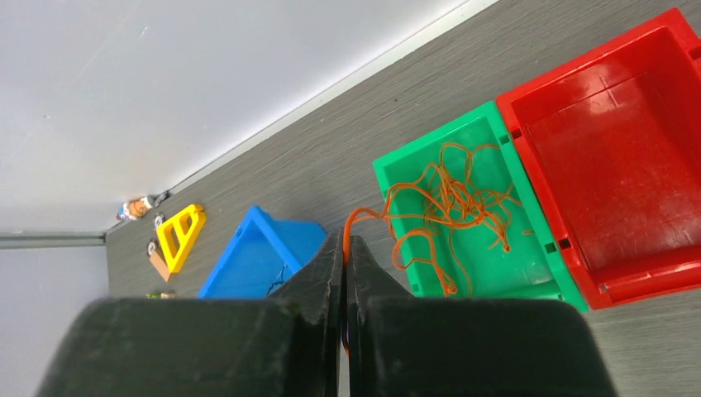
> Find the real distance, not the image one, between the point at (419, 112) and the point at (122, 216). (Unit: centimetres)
Straight line: 63.3 cm.
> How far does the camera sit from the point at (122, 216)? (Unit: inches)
Around 28.1 in.
